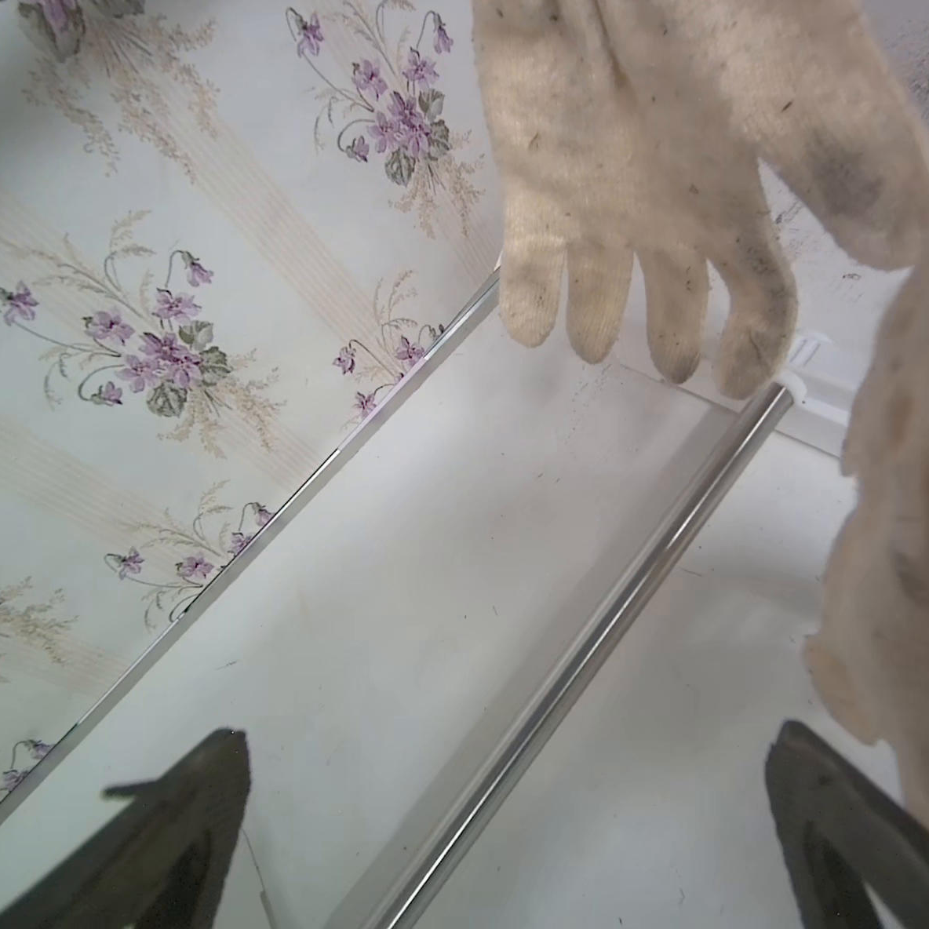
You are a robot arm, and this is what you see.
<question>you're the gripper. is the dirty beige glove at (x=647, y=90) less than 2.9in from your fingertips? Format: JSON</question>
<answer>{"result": false}</answer>
